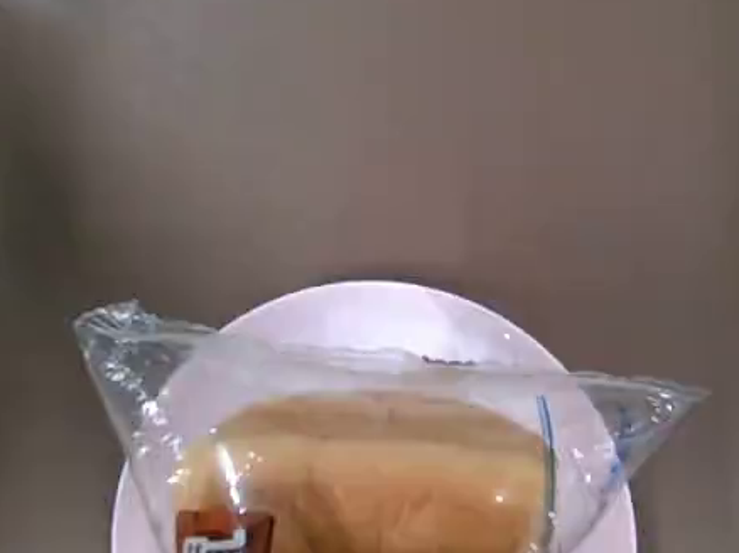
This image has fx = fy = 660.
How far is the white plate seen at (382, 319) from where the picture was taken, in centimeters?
Roughly 24.5 cm.
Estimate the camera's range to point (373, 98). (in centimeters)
I'd say 27.2 cm.
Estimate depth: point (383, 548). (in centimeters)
It's 12.0 cm away.
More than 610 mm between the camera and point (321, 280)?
no
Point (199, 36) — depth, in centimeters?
28.8 cm.
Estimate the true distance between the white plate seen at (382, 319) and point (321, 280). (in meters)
It comes to 0.032 m.
